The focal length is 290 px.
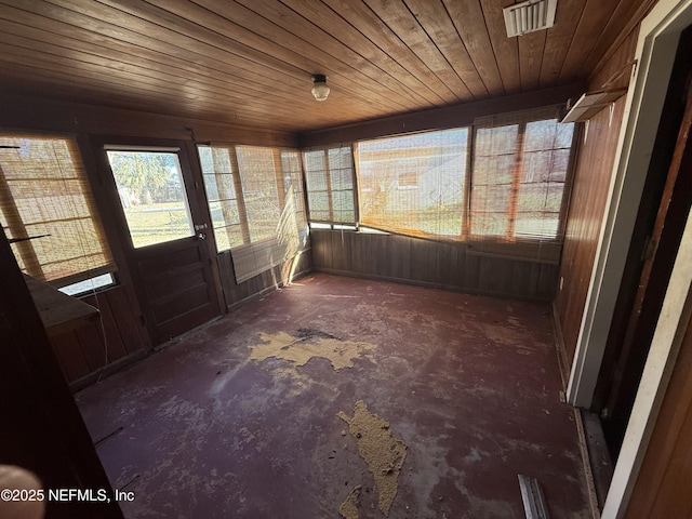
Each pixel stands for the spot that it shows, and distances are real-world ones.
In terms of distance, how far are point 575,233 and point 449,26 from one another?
77.3 inches

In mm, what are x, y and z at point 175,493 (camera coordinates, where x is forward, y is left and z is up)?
(1553, 926, -1273)

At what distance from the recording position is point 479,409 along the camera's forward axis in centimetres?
195

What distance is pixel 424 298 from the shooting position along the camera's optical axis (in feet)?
12.1

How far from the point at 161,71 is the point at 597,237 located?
2.86m

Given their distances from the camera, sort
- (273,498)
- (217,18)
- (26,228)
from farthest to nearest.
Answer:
(26,228)
(273,498)
(217,18)

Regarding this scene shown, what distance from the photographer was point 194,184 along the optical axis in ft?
10.3

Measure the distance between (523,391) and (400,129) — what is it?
3.09 m

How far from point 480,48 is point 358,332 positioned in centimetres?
251

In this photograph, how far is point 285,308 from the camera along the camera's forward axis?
369 cm

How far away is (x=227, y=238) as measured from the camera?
355 centimetres

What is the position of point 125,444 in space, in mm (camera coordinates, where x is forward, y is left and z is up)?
(1869, 1441, -1214)

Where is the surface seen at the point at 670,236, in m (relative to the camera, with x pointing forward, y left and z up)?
(1.36, -1.55, 0.11)

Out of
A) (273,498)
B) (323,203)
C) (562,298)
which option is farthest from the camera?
(323,203)

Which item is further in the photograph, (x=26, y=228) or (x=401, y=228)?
(x=401, y=228)

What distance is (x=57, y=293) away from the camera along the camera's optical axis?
0.75 metres

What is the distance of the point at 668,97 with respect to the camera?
128cm

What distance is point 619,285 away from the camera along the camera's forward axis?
157 cm

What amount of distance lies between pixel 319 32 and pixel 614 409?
2701 millimetres

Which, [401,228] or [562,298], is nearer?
[562,298]

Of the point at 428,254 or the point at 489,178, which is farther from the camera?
the point at 428,254

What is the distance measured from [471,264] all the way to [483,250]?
0.82 ft

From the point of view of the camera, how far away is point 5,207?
198cm
